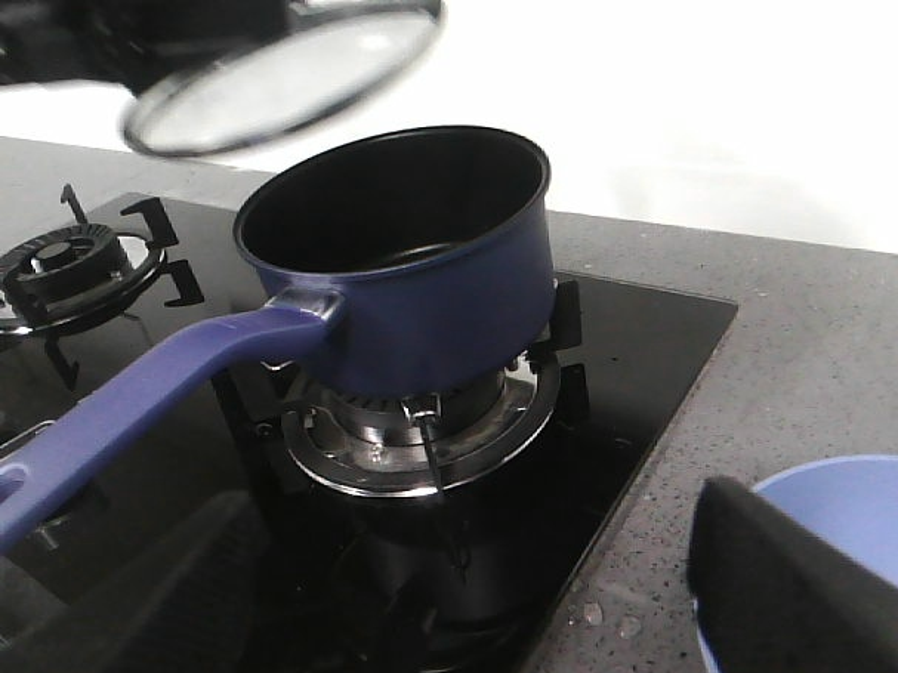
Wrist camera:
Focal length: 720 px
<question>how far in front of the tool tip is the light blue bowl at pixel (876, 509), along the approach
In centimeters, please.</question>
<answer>15.1 centimeters</answer>
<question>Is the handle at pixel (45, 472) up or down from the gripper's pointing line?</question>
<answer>down</answer>
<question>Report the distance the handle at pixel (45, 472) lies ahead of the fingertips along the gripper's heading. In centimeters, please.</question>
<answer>10.4 centimeters</answer>
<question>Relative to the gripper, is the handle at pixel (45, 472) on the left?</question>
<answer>yep</answer>
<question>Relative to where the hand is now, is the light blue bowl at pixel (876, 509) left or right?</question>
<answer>right</answer>
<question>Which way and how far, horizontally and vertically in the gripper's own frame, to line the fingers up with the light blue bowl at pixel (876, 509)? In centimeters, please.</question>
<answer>right: 16.2 centimeters, then down: 9.7 centimeters</answer>
